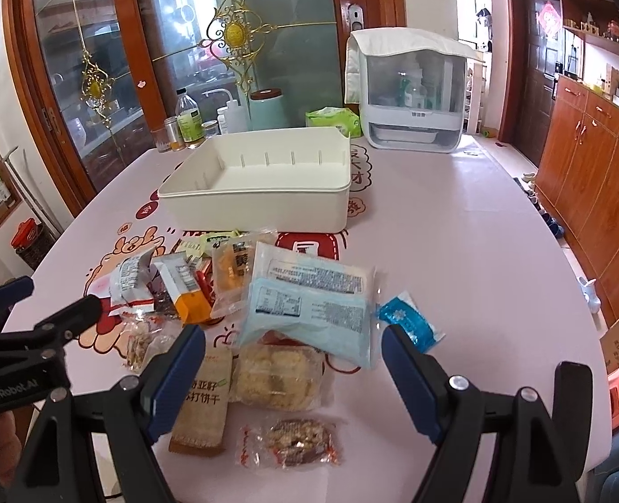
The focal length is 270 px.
In the actual world, the empty white plastic bin near <257, 204> is how far from the point at <372, 307>?
[A] 0.213 m [B] 0.469 m
[A] 0.213 m

Depth reading at the nut bar near <293, 441>?
[A] 0.371 m [B] 0.099 m [C] 0.192 m
[C] 0.192 m

distance from camera to the small blue sachet near <407, 316>?
[A] 0.559 m [B] 0.278 m [C] 1.124 m
[B] 0.278 m

Checking: how far is the soda cracker pack near <204, 397> from my camera right now?
[A] 0.149 m [B] 0.094 m [C] 0.374 m [D] 0.236 m
[D] 0.236 m

Can you tell how much farther the camera is from the point at <478, 66> than from the light blue pack near <314, 308>?
[A] 0.827 m [B] 3.772 m [C] 1.766 m
[C] 1.766 m

Could you tell me how far apart the orange-ended bar near <185, 293> and the light blue pack near <314, 308> really are?
[A] 0.165 m [B] 0.094 m [C] 0.292 m [D] 0.515 m
[A] 0.165 m

Looking at this photo, what's the depth of the empty white plastic bin near <257, 204>?
[A] 0.384 m [B] 0.249 m
[A] 0.384 m

What distance is the orange-ended bar near <185, 293> from the camera at?
[A] 0.078 m [B] 0.311 m [C] 0.156 m [D] 0.619 m
[B] 0.311 m

